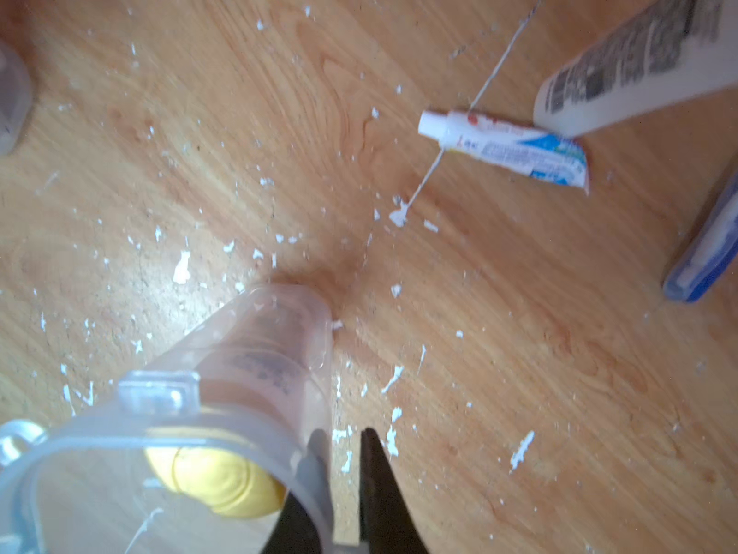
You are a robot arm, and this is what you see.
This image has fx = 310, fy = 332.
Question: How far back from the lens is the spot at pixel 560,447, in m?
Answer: 0.228 metres

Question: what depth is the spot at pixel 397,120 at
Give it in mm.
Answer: 184 millimetres

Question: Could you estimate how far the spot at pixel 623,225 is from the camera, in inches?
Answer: 8.1 inches

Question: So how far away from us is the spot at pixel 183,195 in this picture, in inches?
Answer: 7.1 inches

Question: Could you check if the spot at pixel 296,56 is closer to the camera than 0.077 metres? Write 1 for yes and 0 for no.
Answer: 0

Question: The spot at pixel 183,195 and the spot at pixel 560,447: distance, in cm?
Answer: 29.4 centimetres

